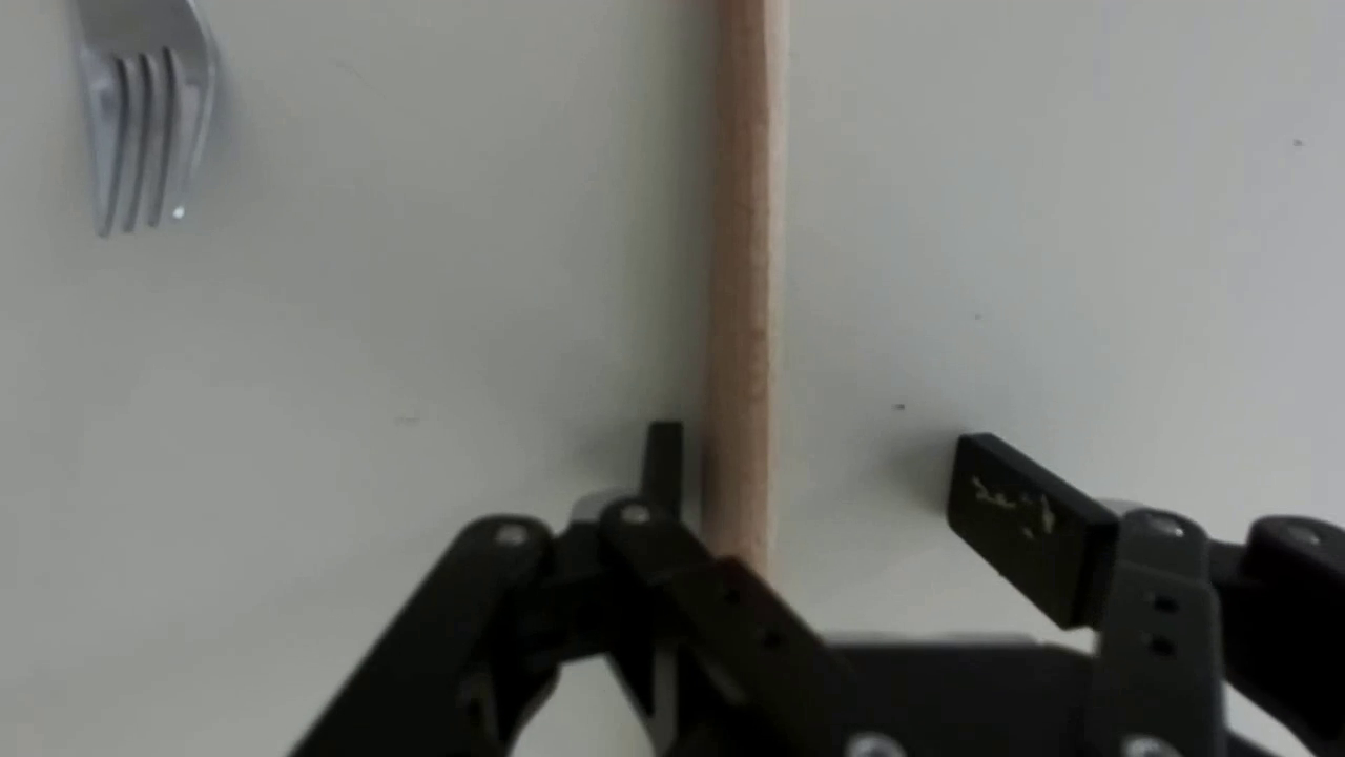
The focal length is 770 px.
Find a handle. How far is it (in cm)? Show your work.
Pixel: (741, 263)
Endpoints: (711, 286), (778, 288)
Apparent size = sqrt((778 - 711)^2 + (288 - 286)^2) = 67 px
Actual size ≈ 1.4 cm
Distance = focal length * actual size / apparent size = 770 * 1.4 / 67 = 16.1 cm
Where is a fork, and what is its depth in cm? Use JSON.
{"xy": [146, 117], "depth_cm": 15.6}
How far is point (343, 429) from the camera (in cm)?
16.9
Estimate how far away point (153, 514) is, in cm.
17.6
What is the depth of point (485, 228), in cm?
15.9
